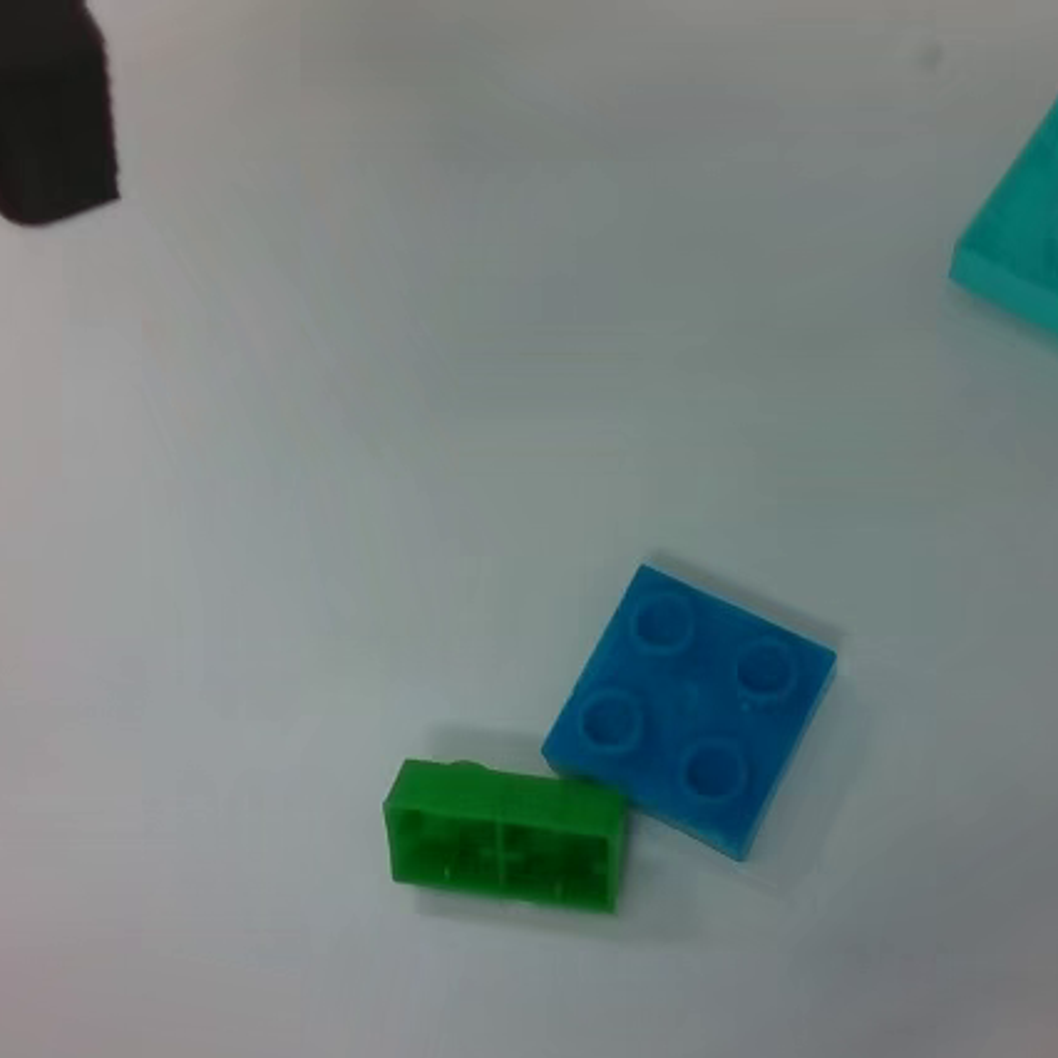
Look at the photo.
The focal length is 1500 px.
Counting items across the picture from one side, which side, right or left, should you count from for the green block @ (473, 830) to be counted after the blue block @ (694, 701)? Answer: right
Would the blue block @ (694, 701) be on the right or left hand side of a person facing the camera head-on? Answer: left
